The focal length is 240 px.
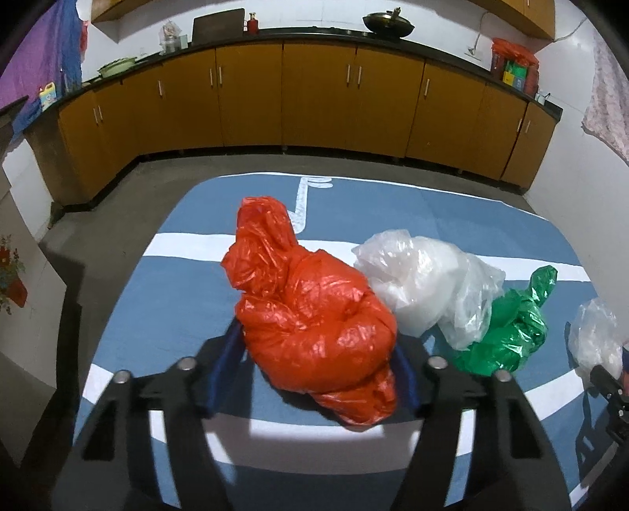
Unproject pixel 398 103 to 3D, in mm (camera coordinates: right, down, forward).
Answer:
(465, -846, 1079)

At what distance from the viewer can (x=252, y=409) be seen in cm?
10.4

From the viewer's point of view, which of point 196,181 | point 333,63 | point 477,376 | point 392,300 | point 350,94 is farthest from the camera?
point 196,181

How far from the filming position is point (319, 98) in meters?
1.104

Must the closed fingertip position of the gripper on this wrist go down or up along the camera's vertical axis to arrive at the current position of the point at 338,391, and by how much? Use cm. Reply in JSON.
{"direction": "down", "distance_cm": 1.9}

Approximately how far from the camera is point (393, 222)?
0.210 metres

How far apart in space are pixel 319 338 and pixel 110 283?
104.4 cm

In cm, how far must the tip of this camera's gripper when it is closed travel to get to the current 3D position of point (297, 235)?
8.3

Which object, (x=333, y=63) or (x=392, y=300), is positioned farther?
(x=333, y=63)

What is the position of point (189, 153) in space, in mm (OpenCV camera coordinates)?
(-871, -726, 1414)

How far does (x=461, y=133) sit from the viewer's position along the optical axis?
3.734 feet

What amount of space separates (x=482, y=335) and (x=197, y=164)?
1.585 m

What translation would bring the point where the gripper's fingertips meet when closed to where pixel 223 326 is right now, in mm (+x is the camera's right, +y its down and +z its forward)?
(-55, 8, 6)

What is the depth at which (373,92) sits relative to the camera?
104.8 cm

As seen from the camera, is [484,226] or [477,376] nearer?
[477,376]

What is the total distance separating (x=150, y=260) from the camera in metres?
0.170

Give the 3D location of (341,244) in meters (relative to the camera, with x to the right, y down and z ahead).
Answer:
(0.021, -0.010, 0.187)

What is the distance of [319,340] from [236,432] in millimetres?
73

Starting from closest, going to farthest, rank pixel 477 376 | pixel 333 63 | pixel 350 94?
pixel 477 376 → pixel 333 63 → pixel 350 94

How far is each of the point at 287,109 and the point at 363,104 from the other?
16.43 inches

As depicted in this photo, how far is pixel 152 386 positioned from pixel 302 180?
0.235 metres

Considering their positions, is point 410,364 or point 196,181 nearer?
point 410,364

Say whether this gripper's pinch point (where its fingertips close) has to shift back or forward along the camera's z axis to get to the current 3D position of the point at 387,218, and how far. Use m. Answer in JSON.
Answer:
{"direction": "forward", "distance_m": 0.083}

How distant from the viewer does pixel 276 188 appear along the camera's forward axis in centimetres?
24.0

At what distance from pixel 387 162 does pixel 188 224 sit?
4.781ft

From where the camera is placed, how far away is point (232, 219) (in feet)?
0.677

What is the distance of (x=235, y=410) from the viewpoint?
0.103m
